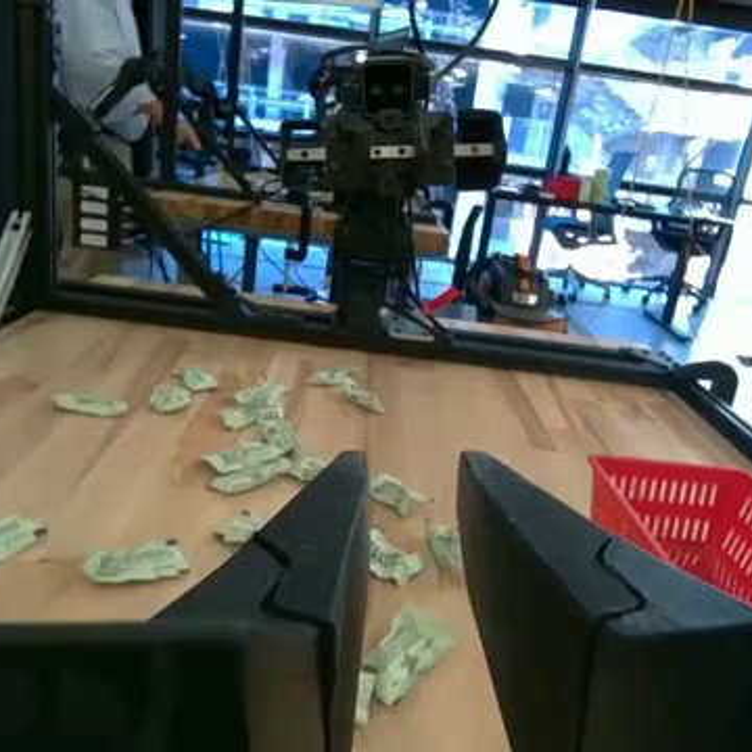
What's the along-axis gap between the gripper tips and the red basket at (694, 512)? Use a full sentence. Ignoring sideways offset, the red basket is ahead of the fingertips along the gripper's axis by 0.292 meters.
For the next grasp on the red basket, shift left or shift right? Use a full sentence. Relative to the end effector, the red basket falls on the right.
